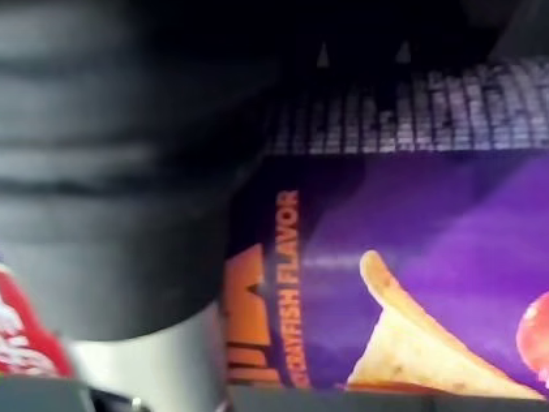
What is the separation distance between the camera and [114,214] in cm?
5.1

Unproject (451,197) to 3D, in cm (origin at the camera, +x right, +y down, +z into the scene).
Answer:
(3.1, -0.1, 6.9)

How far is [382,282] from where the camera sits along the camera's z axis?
7.1 centimetres

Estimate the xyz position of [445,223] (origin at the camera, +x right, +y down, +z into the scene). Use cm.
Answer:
(3.0, 0.3, 6.9)

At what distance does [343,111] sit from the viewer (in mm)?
80

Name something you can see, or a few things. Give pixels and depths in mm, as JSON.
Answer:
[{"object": "purple can", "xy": [504, 261], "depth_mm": 67}]

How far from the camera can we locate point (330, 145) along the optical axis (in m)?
0.075

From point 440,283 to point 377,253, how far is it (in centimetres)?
1.2

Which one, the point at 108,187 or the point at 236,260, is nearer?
the point at 108,187

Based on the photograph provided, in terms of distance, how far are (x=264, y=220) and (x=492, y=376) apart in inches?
2.11

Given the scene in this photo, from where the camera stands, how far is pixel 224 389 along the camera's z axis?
0.244ft

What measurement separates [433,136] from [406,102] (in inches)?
0.42

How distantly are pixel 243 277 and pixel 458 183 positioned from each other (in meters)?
0.042

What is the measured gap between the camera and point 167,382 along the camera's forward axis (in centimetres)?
6.5

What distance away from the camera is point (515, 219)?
67 millimetres

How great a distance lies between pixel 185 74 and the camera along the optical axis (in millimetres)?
49

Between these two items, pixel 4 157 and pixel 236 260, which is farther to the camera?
pixel 236 260
